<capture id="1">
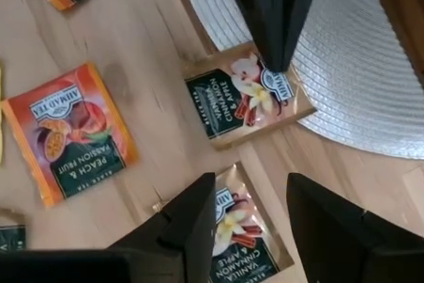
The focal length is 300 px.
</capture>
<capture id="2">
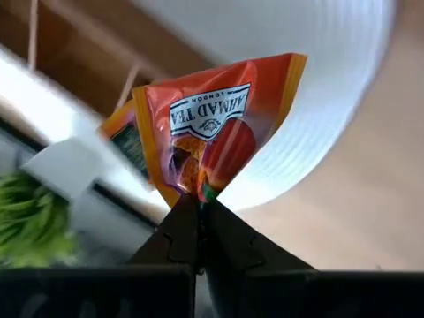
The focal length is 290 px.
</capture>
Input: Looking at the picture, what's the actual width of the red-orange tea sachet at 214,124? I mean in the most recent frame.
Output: Around 0.034 m across.
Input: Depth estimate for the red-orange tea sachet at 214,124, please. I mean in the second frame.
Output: Depth: 0.094 m.
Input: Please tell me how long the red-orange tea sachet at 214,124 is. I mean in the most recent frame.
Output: Roughly 0.050 m.
